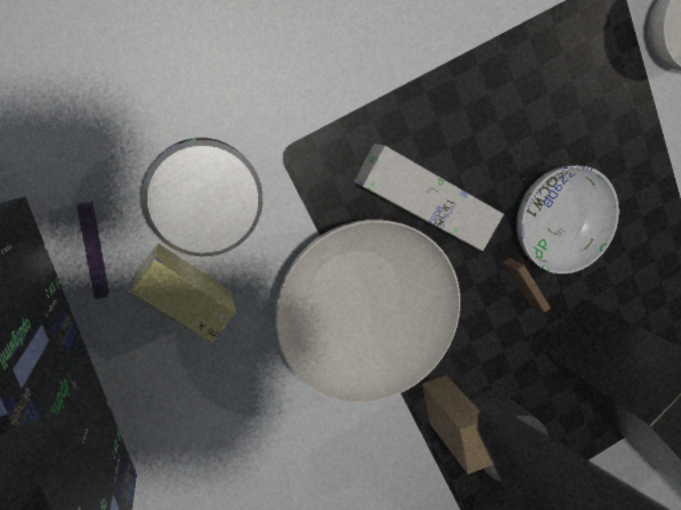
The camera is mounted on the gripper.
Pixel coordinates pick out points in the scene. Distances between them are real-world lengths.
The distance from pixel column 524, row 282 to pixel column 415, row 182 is 14.0 cm.
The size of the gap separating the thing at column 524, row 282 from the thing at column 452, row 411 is 10.2 cm.
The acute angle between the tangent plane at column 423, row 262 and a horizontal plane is 50°.
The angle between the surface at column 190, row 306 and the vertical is 90°.
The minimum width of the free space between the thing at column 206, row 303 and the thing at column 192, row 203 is 0.9 cm.
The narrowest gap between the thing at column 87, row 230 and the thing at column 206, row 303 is 2.2 cm.
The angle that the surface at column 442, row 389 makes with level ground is 90°.
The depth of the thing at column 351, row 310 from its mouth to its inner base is 4.7 cm.
